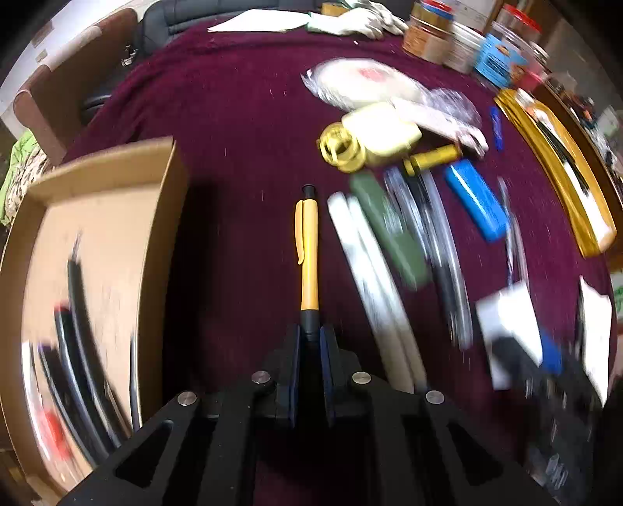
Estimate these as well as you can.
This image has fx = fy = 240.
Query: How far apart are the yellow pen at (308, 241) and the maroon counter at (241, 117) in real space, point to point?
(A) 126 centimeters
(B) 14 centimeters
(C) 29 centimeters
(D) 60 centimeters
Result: B
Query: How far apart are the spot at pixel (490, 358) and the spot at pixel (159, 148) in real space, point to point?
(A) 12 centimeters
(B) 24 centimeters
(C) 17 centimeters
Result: B
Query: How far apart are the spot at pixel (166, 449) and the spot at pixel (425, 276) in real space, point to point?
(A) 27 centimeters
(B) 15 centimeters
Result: B
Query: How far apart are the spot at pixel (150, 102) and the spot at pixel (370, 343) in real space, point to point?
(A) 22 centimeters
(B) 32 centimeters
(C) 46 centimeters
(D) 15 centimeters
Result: B
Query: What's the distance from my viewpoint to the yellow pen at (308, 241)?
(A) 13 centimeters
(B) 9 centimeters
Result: A
